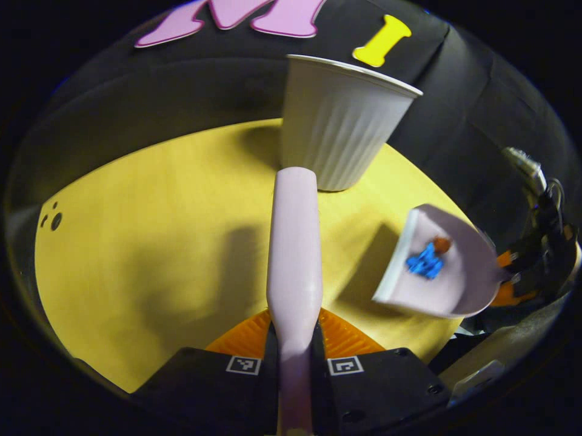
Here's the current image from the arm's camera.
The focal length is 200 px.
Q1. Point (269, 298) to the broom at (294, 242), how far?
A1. about 4.3 centimeters

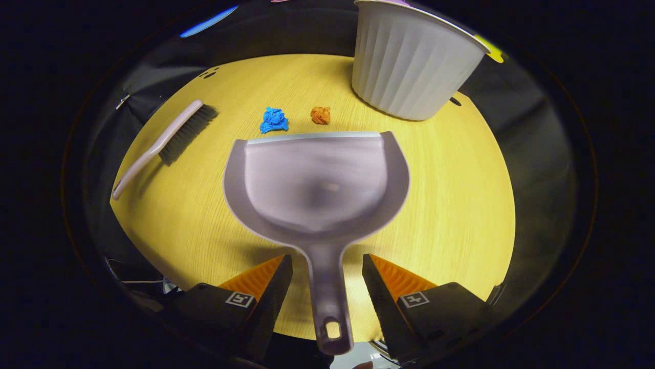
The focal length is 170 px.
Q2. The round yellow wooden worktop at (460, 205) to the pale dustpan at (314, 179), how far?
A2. about 22.5 centimeters

